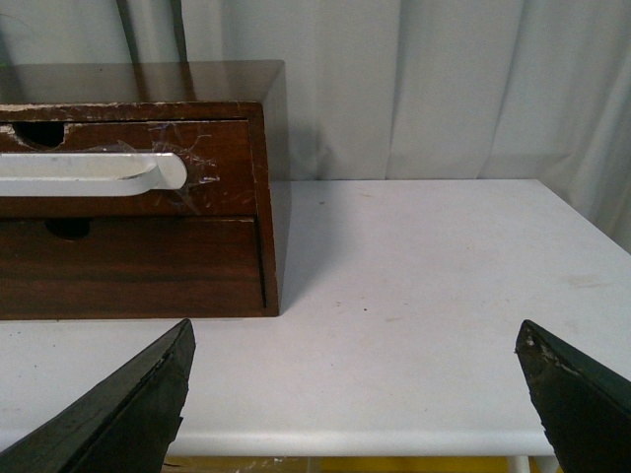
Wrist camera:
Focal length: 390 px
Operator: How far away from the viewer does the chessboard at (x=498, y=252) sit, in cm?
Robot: I can't answer that: there isn't a chessboard in the photo.
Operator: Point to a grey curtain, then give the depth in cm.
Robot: (x=424, y=89), 59.9 cm
